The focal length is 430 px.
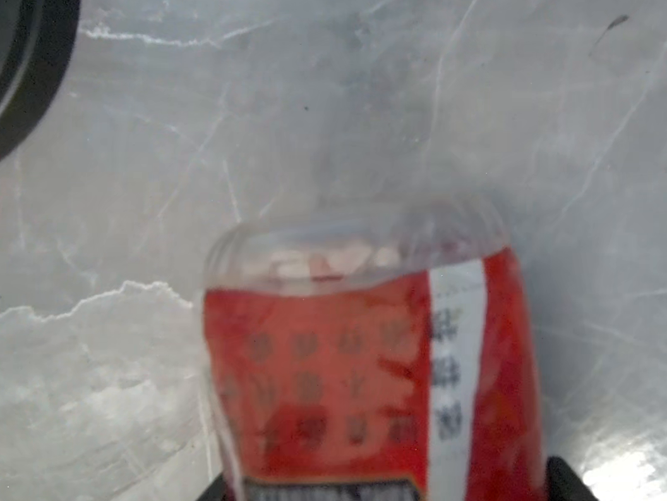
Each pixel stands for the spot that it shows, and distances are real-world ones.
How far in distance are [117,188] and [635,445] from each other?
0.530 feet

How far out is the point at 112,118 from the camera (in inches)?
5.59

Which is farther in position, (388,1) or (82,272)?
(82,272)

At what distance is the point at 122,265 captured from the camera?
0.14 m

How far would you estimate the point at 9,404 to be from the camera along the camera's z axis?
161mm

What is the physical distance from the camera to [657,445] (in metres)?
0.10

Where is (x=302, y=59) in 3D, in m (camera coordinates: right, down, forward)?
(-0.008, -0.051, 0.121)

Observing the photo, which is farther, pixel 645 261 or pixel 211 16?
pixel 211 16

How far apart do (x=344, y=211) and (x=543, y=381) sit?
0.221 ft

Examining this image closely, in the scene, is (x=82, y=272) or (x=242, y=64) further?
(x=82, y=272)

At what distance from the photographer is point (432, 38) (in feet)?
0.36

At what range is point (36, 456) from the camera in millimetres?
158

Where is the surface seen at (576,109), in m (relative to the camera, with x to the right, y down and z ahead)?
(0.061, -0.033, 0.098)

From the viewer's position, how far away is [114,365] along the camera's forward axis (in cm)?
14.6

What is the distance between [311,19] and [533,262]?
0.286 ft

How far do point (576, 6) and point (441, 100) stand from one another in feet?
0.13

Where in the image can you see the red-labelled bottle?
(349, 369)

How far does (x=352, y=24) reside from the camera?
0.12 metres
